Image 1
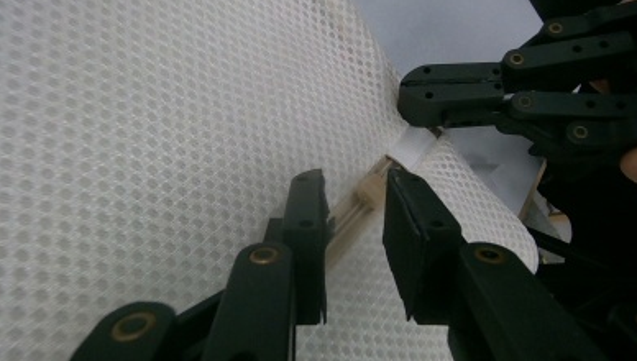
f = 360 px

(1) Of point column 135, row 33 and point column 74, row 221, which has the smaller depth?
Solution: It's point column 74, row 221.
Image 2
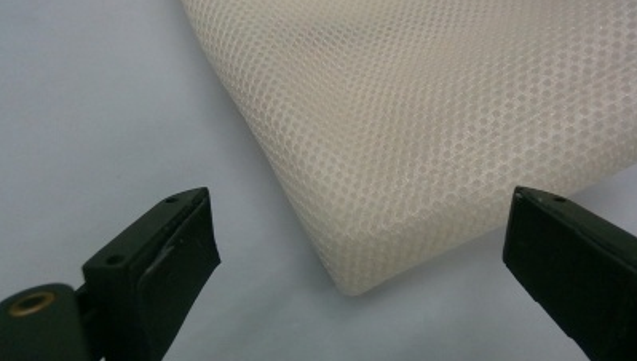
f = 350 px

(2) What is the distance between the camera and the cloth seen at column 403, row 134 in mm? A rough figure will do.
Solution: The camera is 150 mm from the cloth seen at column 403, row 134.
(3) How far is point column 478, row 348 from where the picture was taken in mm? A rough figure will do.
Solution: I'd say 149 mm.
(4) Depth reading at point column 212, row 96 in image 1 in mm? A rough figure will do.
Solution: I'd estimate 129 mm.
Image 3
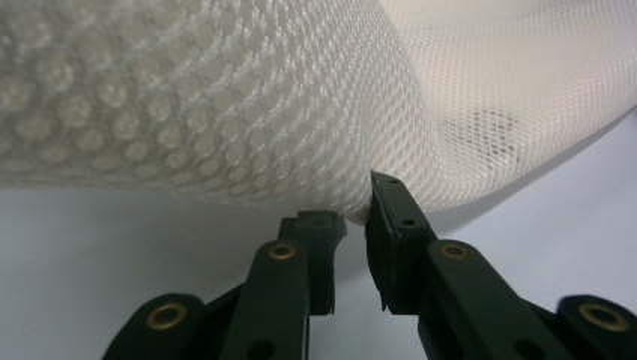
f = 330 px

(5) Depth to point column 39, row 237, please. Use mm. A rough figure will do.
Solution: Roughly 122 mm from the viewpoint.
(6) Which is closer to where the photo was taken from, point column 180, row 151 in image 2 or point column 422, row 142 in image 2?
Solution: It looks like point column 422, row 142 in image 2 is nearer.
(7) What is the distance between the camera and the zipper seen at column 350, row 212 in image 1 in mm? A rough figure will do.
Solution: 129 mm, roughly.
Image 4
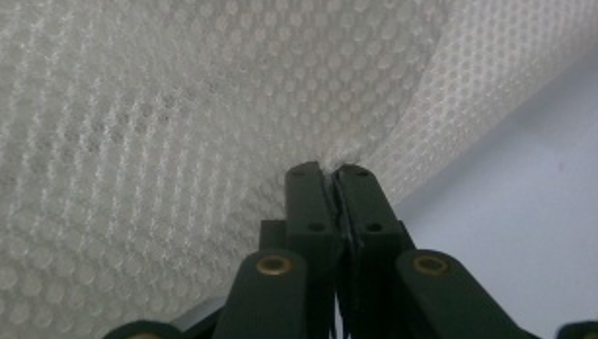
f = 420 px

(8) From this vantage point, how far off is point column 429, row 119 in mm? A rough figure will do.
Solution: 147 mm from the camera.
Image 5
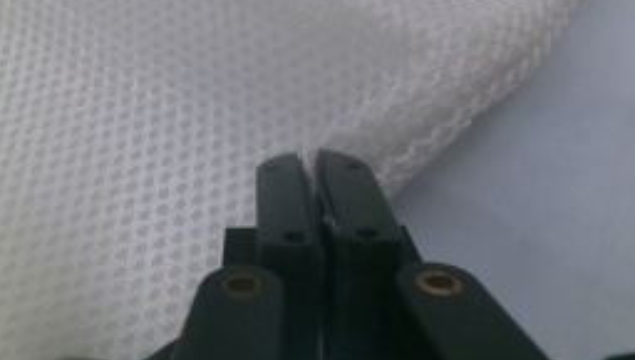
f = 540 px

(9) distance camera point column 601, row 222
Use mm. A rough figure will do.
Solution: 144 mm.
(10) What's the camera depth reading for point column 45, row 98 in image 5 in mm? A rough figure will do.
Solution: It's roughly 135 mm from the lens.
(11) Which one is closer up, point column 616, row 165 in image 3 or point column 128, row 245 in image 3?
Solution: Closer: point column 128, row 245 in image 3
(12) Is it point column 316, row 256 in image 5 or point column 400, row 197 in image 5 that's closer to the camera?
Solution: Closer: point column 316, row 256 in image 5
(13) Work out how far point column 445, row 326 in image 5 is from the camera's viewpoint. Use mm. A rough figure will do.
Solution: I'd say 63 mm.
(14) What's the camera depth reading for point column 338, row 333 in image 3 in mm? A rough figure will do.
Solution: Roughly 129 mm from the viewpoint.
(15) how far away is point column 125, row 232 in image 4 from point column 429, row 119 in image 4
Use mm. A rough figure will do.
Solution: About 104 mm apart.
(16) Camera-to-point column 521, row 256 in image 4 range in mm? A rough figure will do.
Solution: I'd estimate 172 mm.
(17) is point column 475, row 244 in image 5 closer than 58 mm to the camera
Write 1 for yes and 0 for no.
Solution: 0
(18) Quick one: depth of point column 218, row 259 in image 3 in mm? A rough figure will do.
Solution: About 133 mm.
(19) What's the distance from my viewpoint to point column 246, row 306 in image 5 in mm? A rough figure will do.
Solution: Depth: 66 mm.
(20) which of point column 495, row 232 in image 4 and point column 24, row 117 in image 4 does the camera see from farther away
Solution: It's point column 495, row 232 in image 4.
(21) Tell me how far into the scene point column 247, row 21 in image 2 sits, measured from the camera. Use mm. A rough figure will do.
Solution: Around 182 mm.
